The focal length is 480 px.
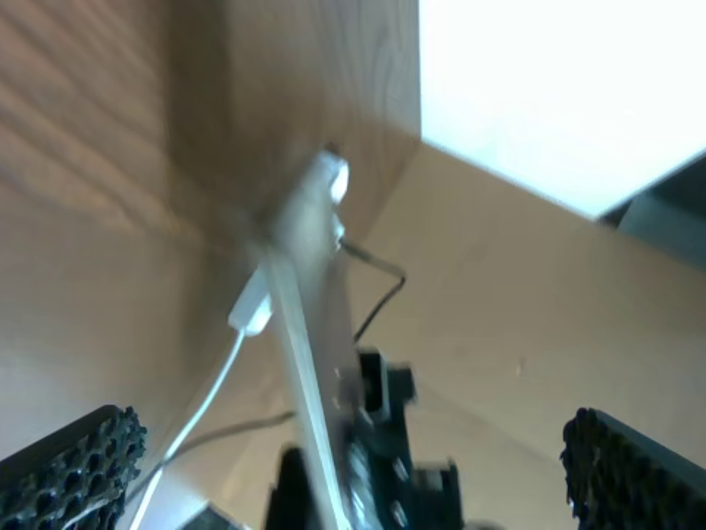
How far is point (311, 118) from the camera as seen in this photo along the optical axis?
43.9 centimetres

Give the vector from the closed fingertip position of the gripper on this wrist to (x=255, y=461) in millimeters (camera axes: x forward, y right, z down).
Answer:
(822, -188, 344)

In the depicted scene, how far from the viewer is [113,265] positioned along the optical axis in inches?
11.45

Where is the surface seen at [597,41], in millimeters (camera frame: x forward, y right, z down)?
(460, 238, -217)

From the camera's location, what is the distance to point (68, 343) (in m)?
0.289

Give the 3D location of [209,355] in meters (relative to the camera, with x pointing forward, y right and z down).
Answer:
(0.515, -0.155, 0.097)

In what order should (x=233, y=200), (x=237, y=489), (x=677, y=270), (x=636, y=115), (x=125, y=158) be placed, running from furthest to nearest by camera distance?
(x=237, y=489)
(x=677, y=270)
(x=636, y=115)
(x=233, y=200)
(x=125, y=158)

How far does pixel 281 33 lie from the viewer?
0.327 m

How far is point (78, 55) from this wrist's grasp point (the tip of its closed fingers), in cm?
19.6

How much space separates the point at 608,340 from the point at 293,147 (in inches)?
26.80

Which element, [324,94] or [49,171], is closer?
[49,171]

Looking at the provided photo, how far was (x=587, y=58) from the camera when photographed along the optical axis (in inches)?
19.29

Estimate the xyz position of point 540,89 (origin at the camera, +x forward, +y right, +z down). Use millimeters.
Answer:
(590, 232, -218)

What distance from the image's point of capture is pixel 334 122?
49.8cm

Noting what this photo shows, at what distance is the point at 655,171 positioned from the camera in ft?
2.052

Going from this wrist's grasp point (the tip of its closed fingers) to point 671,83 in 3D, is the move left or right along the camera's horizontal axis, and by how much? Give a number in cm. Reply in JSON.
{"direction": "right", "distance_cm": 31.2}

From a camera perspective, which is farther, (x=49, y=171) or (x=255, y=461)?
(x=255, y=461)

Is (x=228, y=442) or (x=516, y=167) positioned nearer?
(x=228, y=442)

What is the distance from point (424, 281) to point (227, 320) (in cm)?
47.9

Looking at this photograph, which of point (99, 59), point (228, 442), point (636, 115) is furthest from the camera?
point (228, 442)

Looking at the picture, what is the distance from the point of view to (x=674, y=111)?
49.7cm

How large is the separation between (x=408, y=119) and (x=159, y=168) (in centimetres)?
56.3

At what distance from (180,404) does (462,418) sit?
53.3 centimetres

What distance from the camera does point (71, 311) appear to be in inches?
10.92

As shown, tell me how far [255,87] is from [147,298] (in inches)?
6.61

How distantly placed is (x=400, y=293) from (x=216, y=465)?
1.431 ft

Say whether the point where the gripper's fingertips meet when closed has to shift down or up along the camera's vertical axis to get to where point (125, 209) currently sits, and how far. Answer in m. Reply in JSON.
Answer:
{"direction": "up", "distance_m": 0.066}
